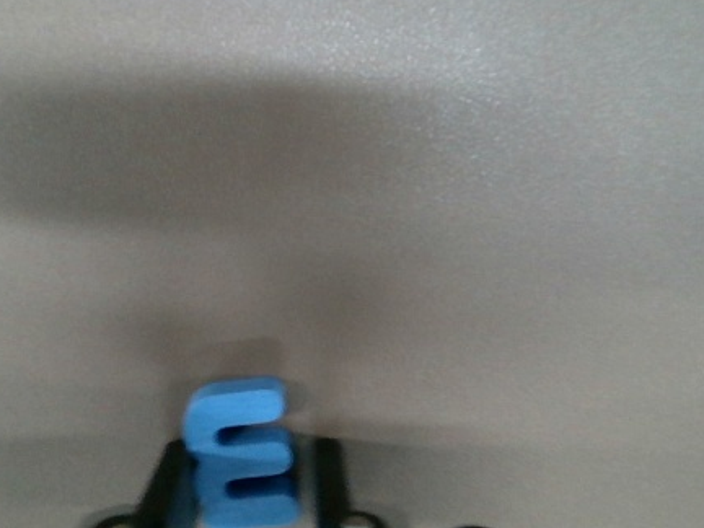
Query: What distance separates pixel 431,119 from the camera in m?
Result: 0.135 m
Query: Checking: how far is pixel 691,212 from pixel 699,299 in m?
Result: 0.020 m
Query: Depth estimate for pixel 510,51, please. [m]
Result: 0.133 m
Query: How far apart, point to point, are pixel 510,51 and pixel 528,20 in m?
Result: 0.007 m
Query: So how far away from us is pixel 390,440 in this picture in m?
Result: 0.152 m
Query: how far pixel 519,369 from pixel 431,119
[m]
Result: 0.061 m
Query: What's the camera's distance to pixel 699,299 in m?
Result: 0.150 m
